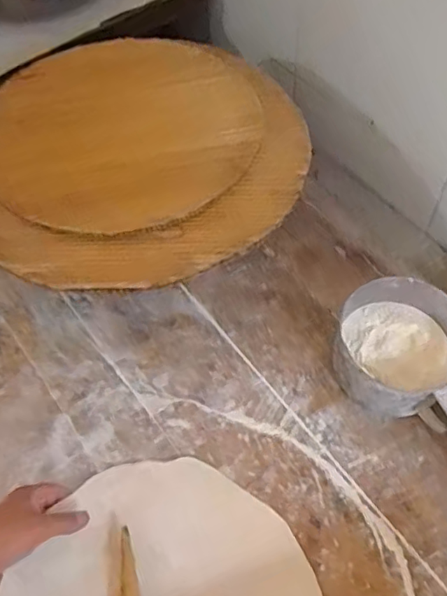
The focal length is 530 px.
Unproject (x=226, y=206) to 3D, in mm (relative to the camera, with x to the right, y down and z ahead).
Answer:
(4, -109, 619)

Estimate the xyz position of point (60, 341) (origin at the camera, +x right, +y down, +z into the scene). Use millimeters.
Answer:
(-215, 55, 711)

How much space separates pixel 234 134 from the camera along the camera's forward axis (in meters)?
0.68

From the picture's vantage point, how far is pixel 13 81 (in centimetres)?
75.5

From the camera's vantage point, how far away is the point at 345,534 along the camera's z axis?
0.57 m

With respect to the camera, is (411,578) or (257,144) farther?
(257,144)

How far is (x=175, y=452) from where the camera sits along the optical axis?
0.62 metres

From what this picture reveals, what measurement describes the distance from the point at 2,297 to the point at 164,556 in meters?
0.40

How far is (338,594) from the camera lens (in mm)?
546

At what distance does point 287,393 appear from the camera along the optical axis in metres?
0.66

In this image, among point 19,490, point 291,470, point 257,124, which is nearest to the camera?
point 19,490

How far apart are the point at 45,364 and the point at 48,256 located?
174 mm

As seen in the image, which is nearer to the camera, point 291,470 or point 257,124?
point 291,470

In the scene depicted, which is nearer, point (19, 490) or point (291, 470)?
point (19, 490)

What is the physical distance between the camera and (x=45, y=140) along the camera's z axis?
670mm

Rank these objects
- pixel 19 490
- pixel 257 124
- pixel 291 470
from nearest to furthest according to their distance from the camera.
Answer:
pixel 19 490 < pixel 291 470 < pixel 257 124

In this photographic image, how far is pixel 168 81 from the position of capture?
739mm

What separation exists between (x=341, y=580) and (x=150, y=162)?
50.7 centimetres

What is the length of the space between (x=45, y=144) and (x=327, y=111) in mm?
463

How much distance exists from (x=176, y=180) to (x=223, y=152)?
0.07m

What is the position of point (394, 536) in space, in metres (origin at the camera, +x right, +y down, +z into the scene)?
(0.182, 0.252, 0.574)

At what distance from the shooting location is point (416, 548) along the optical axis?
0.57m

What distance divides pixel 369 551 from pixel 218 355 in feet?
0.90
